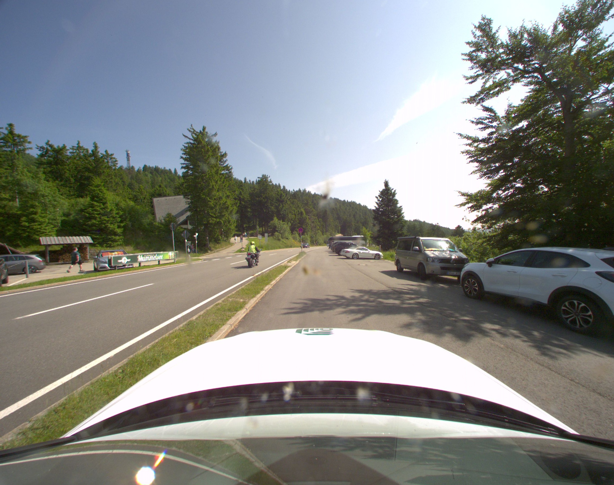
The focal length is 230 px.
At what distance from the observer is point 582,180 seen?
6.84 metres

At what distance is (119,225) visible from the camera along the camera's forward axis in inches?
1215

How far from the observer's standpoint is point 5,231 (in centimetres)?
2428

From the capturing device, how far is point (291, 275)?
1093 centimetres

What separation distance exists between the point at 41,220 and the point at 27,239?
227 centimetres

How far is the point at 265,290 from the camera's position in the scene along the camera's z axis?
23.7 feet

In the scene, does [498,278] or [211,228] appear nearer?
[498,278]

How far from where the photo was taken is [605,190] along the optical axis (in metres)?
6.99

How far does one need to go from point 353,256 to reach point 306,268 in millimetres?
10262

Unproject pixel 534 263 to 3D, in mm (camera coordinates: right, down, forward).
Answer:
(4917, 494, 5060)

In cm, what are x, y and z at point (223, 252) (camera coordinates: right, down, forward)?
(-1451, 189, 3818)

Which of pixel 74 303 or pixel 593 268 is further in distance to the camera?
pixel 74 303

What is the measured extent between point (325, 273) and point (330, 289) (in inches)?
178

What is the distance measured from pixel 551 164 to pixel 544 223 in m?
1.82

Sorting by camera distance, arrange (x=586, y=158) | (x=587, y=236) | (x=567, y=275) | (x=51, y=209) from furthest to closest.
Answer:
(x=51, y=209) > (x=587, y=236) > (x=586, y=158) > (x=567, y=275)

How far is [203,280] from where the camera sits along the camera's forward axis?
30.6 feet

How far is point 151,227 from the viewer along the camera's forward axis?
35431 millimetres

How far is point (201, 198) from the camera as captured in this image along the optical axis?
117 feet

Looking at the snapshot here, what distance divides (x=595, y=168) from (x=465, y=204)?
674 centimetres

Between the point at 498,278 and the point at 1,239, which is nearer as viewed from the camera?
the point at 498,278

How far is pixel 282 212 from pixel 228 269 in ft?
212

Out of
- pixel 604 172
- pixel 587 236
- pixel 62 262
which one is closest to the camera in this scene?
pixel 604 172

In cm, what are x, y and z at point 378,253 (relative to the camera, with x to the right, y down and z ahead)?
(699, 129, 2394)
